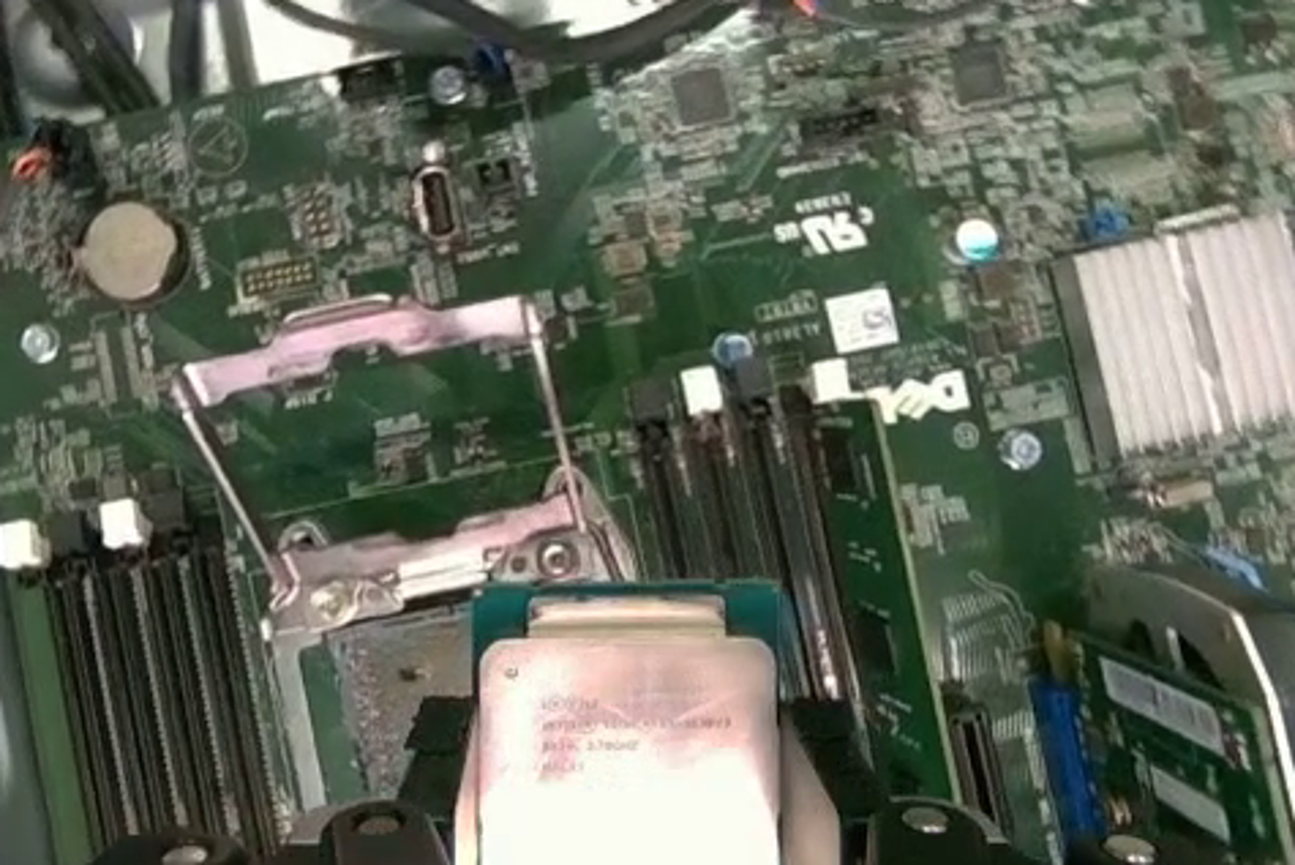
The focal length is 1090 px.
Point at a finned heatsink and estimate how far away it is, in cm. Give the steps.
Position in the image: (1190, 326)
Opposite edges: (1169, 232), (1215, 437)
Size in the image = sqrt((1215 - 1169)^2 + (437 - 232)^2) = 210 px
Real size: about 4.1 cm
Distance from the camera = focal length * real size / size in the image = 1090 * 4.1 / 210 = 21.3 cm
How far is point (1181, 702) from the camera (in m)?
0.167
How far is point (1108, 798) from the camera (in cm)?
19.8
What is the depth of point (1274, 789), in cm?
14.9
